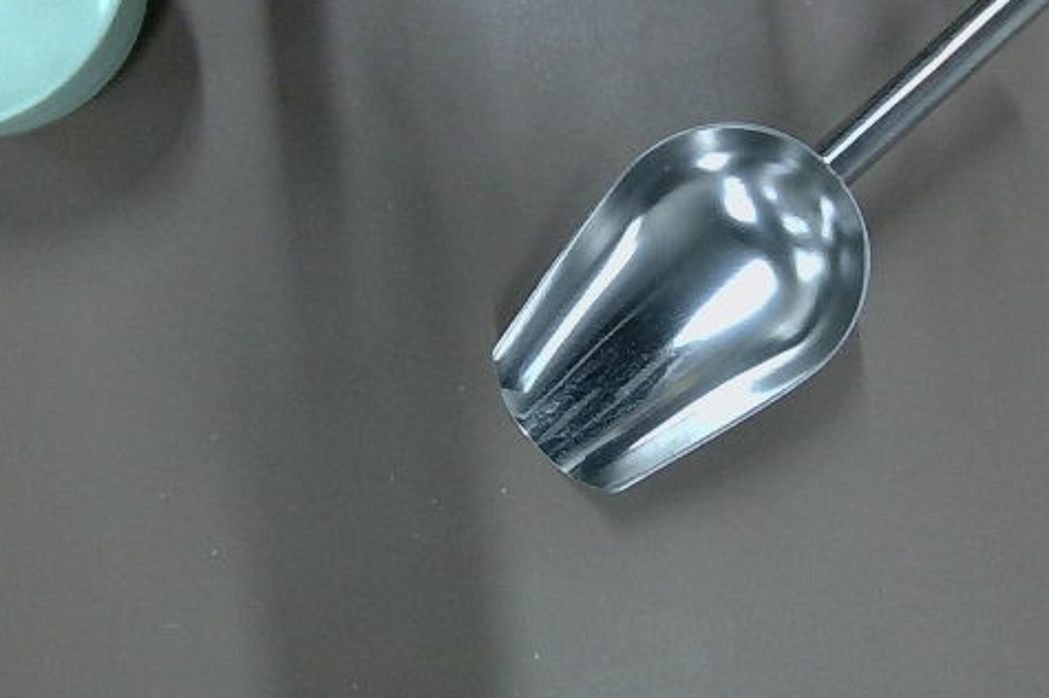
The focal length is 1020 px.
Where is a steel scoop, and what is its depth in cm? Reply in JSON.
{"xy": [683, 308], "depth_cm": 36.8}
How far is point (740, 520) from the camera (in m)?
0.39
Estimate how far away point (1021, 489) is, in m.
0.38
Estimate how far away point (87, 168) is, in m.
0.41
